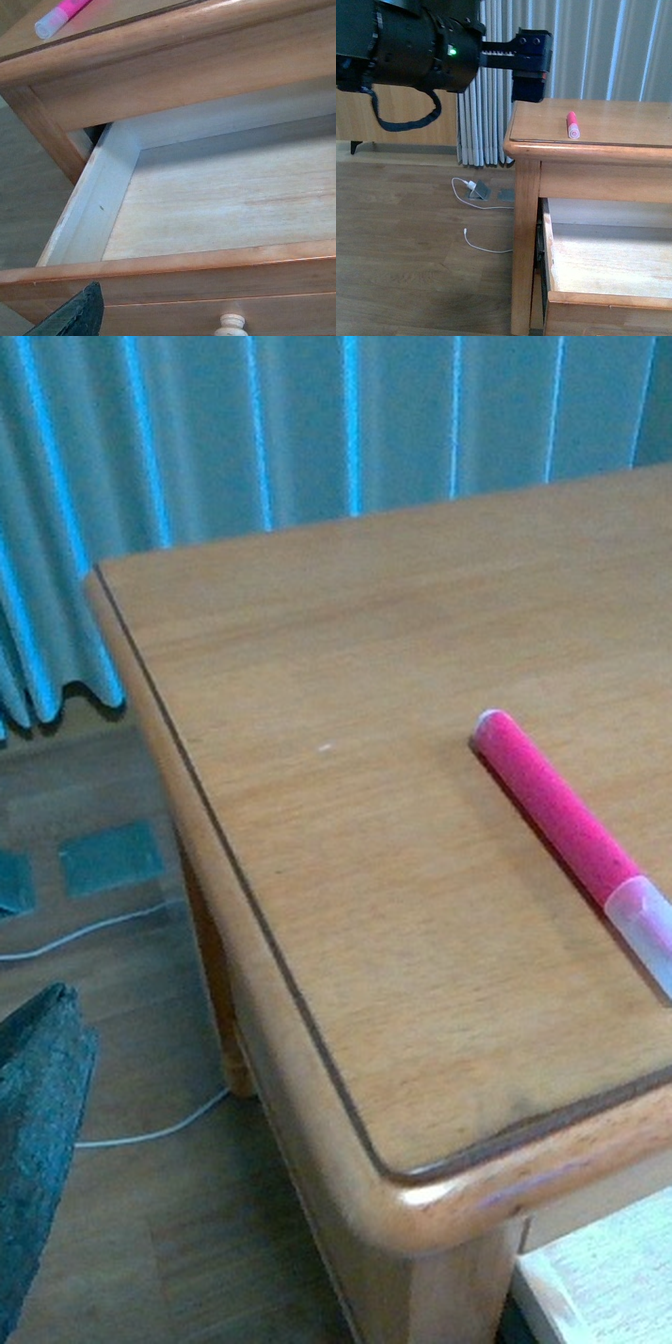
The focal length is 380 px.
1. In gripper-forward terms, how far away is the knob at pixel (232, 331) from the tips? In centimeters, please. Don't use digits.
eleven centimetres
